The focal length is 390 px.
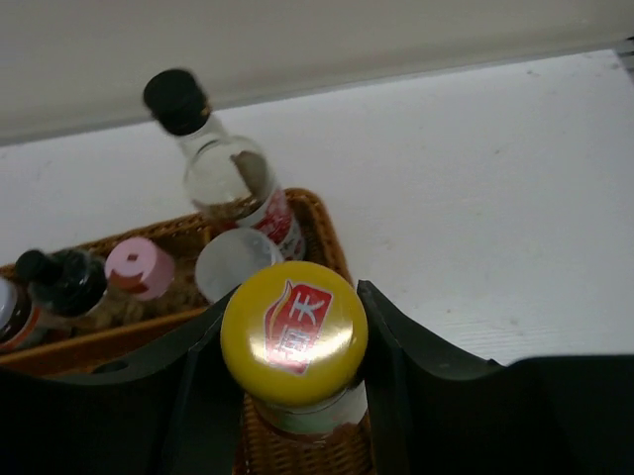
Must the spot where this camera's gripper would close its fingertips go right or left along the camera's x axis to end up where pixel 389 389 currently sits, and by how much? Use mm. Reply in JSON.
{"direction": "right", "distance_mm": 20}

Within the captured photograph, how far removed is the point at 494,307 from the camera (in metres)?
0.387

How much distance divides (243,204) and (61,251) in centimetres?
18.8

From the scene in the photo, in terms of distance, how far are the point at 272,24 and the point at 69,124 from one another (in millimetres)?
351

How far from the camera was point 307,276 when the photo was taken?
10.4 centimetres

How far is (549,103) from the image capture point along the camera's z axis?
0.488 metres

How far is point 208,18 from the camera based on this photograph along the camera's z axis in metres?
0.461

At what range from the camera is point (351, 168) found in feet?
1.583

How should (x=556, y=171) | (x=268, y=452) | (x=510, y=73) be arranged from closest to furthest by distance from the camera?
(x=268, y=452) < (x=556, y=171) < (x=510, y=73)

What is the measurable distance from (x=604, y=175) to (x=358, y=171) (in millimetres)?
278

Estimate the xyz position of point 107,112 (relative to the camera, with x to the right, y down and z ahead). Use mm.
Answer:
(-315, -192, 576)

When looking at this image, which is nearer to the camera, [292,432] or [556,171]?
[292,432]

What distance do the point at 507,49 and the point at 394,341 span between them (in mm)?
587

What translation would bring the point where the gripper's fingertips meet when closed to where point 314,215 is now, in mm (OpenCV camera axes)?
(1, -45, 239)

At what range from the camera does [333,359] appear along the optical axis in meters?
0.091

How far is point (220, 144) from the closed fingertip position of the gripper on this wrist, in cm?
13.6

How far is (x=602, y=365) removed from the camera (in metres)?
0.033

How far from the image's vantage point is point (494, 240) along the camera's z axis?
1.369 feet

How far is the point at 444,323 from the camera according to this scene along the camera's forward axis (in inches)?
15.22

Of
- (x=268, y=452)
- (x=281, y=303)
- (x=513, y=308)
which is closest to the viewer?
(x=281, y=303)

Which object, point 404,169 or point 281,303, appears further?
point 404,169

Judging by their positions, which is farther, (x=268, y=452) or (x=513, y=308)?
(x=513, y=308)

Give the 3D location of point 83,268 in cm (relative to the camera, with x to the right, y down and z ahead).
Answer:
(-20.2, 2.4, 33.1)

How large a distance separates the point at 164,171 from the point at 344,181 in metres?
0.242

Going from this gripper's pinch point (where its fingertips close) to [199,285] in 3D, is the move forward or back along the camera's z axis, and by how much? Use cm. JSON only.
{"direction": "forward", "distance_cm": 11.9}

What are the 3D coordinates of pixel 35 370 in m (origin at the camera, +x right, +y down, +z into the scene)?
(-0.293, 0.134, 0.397)

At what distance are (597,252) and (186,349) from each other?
445 mm
